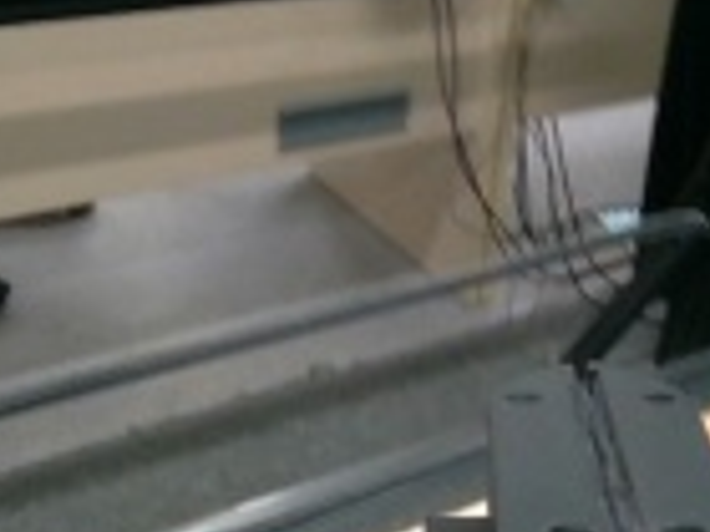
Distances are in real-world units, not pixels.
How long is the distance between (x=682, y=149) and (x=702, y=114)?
55 mm

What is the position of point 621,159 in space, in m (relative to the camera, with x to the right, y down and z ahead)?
(0.480, -0.189, 1.966)

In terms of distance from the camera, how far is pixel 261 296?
187.7cm

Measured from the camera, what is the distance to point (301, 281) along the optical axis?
1925 millimetres

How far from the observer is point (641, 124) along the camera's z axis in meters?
1.955

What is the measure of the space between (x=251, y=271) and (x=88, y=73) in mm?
628

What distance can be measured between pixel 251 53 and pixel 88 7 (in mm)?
483

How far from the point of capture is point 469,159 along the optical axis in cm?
171.8

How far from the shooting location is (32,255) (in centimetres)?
195.9

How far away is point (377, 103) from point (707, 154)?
1.533 ft

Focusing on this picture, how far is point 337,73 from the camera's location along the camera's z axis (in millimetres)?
1551

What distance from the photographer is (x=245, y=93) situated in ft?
4.921

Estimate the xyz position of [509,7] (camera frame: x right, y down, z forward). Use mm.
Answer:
(227, -367, 1615)

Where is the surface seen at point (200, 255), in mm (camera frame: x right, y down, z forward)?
(-264, -13, 1988)

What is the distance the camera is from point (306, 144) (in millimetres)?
1584

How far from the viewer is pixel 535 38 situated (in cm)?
165.2
